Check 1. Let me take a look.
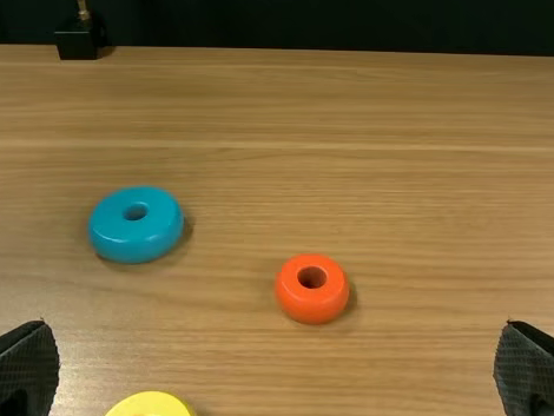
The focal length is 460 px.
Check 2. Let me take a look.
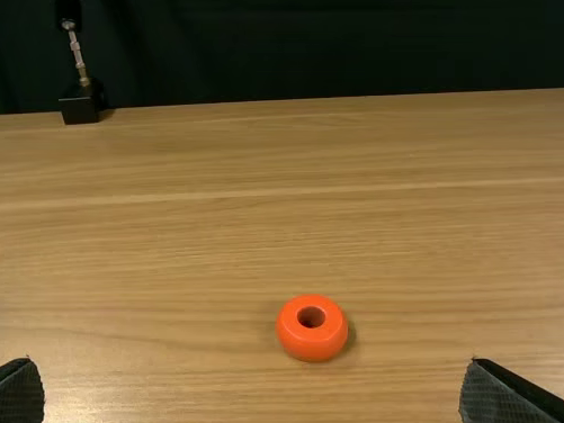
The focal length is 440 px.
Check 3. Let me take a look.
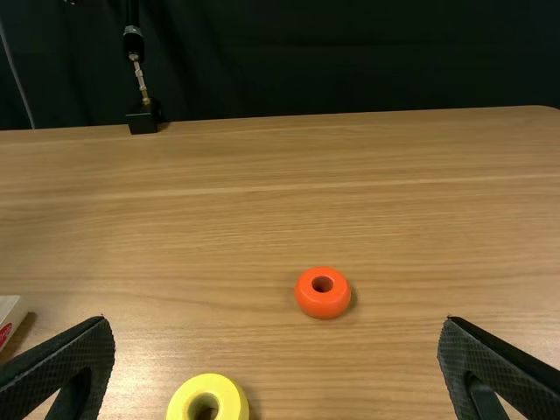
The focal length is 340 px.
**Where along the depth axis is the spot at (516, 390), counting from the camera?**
64 mm.

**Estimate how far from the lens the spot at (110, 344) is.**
Around 94 mm.

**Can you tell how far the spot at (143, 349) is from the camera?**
Maybe 251 mm.

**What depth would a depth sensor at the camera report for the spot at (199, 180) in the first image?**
Around 371 mm.

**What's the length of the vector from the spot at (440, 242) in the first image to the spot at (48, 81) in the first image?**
Close to 443 mm.

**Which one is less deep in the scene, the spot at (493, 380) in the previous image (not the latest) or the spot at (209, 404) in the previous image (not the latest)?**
Closer: the spot at (493, 380) in the previous image (not the latest)

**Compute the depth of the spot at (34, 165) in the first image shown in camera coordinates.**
Roughly 381 mm.

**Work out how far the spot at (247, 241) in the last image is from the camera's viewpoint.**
341 mm, roughly.

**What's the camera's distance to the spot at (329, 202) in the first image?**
I'd estimate 356 mm.

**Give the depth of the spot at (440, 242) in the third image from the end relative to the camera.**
It's about 326 mm away.

